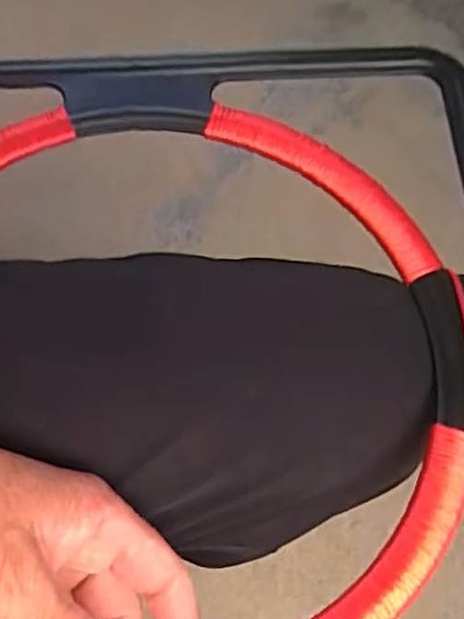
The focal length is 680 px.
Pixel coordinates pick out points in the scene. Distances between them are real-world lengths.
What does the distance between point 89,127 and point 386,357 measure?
186mm

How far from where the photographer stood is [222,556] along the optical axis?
0.347 m

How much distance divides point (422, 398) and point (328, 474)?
4.9 cm

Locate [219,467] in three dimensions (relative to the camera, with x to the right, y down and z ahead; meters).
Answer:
(-0.006, 0.067, 0.280)

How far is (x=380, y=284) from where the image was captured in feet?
1.059

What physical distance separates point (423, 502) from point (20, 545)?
154mm

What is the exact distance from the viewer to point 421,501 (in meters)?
0.268

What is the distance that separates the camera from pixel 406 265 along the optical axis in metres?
0.317

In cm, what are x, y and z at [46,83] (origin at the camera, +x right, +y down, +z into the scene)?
(-9.9, -11.8, 36.0)

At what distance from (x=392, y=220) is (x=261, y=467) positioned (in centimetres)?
12.8

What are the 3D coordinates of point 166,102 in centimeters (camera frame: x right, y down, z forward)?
(-3.6, -10.5, 36.0)

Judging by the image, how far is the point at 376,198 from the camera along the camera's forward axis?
1.076 feet

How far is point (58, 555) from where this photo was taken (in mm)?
238

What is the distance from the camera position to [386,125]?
1.017 metres

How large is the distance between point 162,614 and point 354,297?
15.7 centimetres

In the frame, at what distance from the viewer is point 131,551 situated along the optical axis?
24.9cm

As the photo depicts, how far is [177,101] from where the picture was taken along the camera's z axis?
35.7 cm
